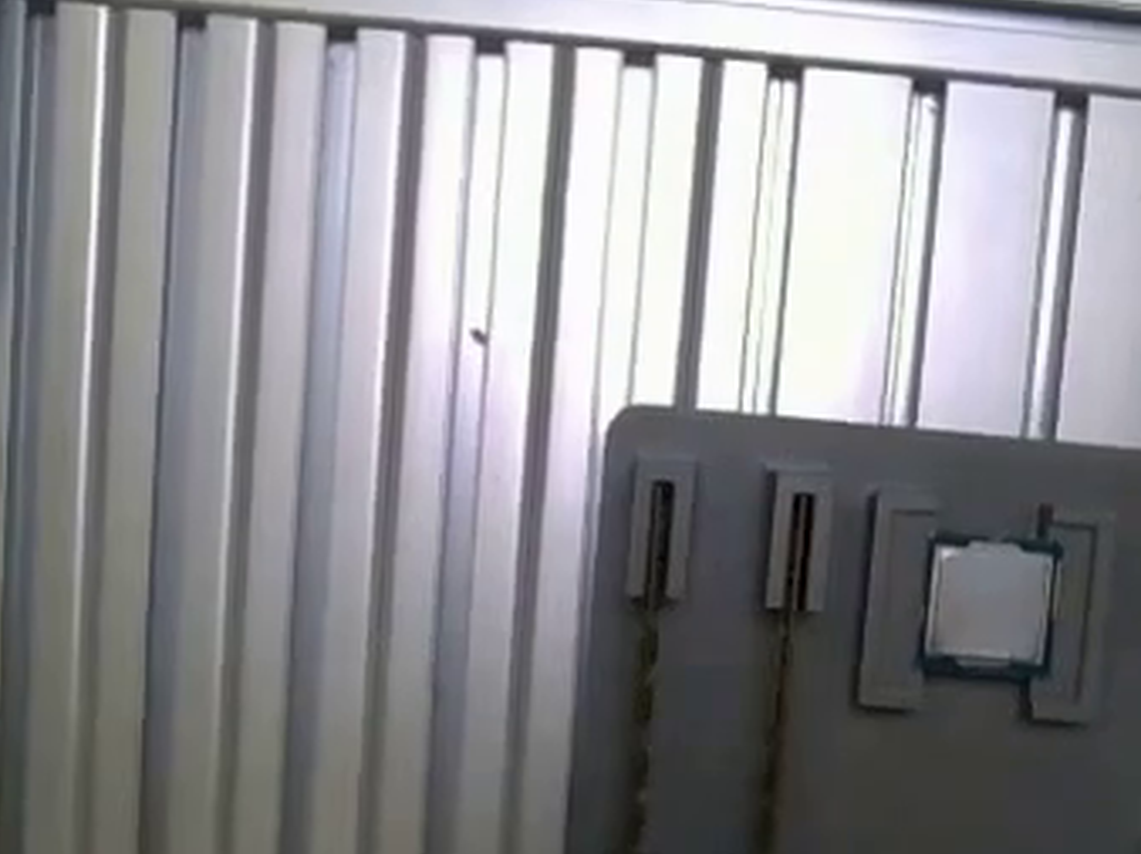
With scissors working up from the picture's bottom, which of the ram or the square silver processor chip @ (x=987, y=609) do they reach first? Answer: the ram
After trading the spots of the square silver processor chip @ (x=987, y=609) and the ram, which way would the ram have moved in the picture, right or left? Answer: right
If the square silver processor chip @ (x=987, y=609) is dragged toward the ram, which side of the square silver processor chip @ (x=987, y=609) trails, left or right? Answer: right
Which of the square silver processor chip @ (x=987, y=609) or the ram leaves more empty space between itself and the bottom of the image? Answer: the square silver processor chip
